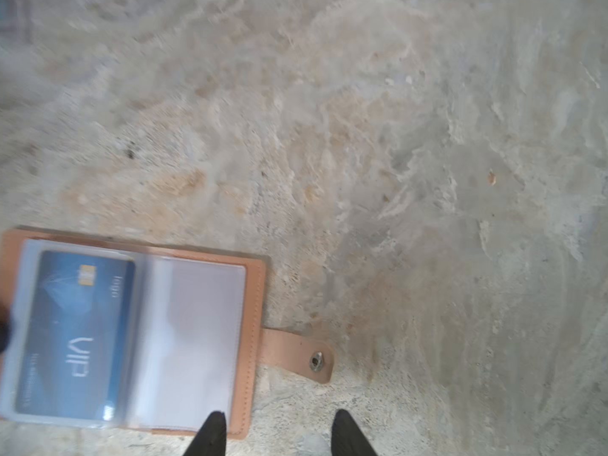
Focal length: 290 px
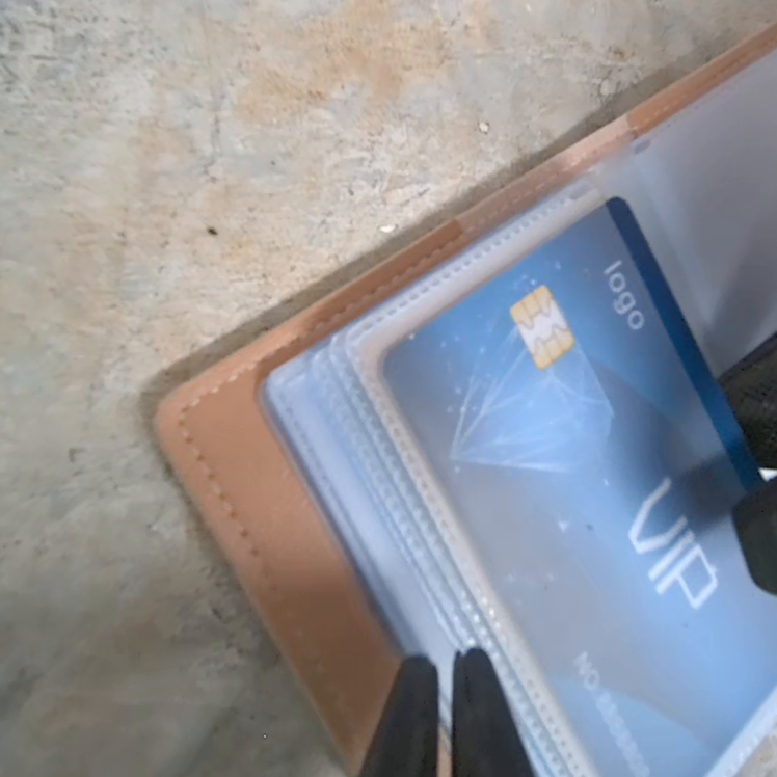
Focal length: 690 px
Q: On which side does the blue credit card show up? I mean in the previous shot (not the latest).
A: left
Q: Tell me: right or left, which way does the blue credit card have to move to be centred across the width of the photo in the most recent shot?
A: left
